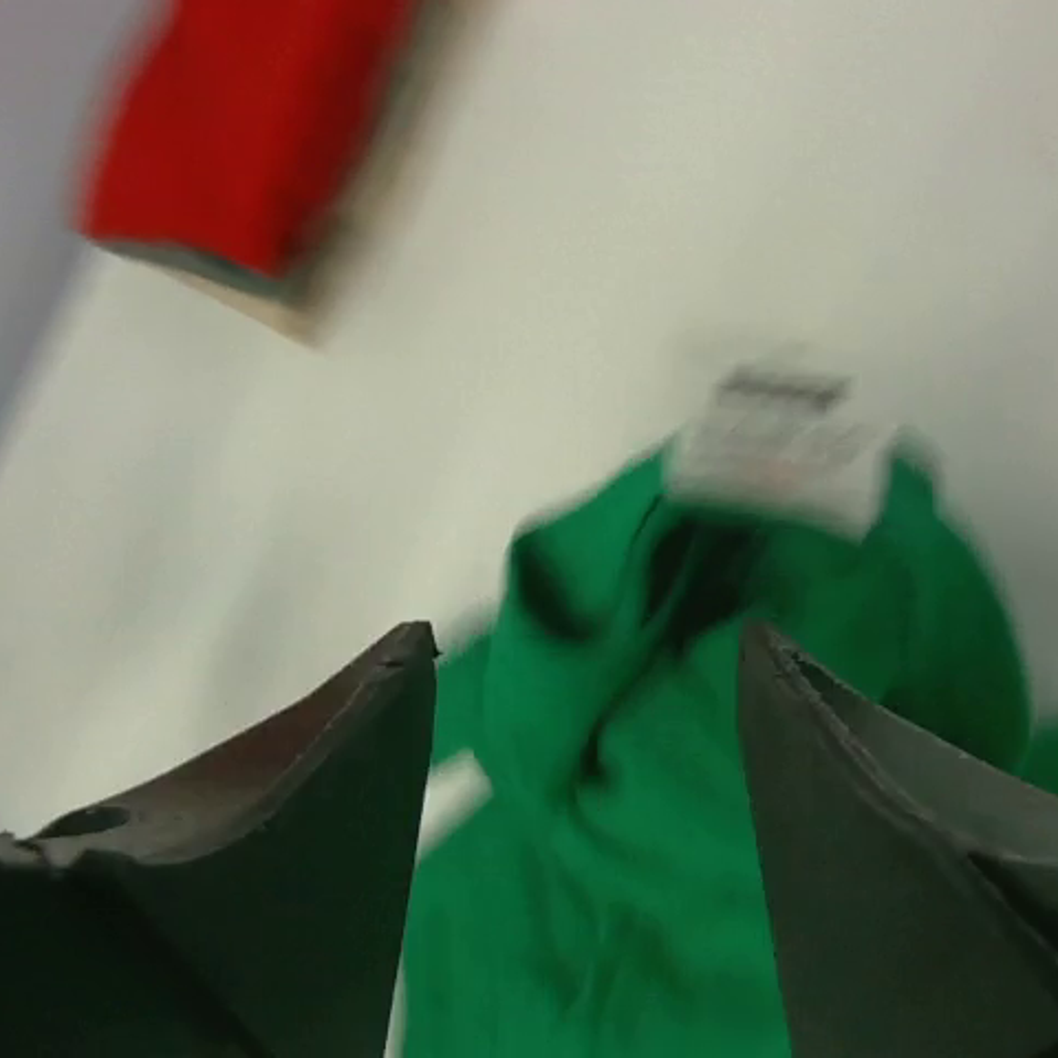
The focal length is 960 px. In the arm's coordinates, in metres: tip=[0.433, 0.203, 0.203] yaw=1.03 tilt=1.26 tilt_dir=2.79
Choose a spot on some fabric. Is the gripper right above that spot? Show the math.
Fabric: pixel (587, 948)
Where the gripper would land: (900, 747)
Error right in the picture ~ -0.117 m
Error up in the picture ~ -0.064 m
Picture right, in the arm's axes = (cos(yaw), sin(yaw)) = (cos(1.03), sin(1.03)) = (0.515, 0.857)
Picture up, in the arm's axes = (-sin(yaw), cos(yaw)) = (-0.857, 0.515)
Move = error right * picture right + error up * picture up = -0.117 * (0.515, 0.857) + (-0.064) * (-0.857, 0.515) = (-0.005, -0.133) m
New position = tip + move = (0.433, 0.203) + (-0.005, -0.133) = (0.428, 0.070) m
Distance to move = sqrt((-0.005)**2 + (-0.133)**2) = 0.133 m
Lined up (within 0.02 m)? 0.133 >= 0.02, so no
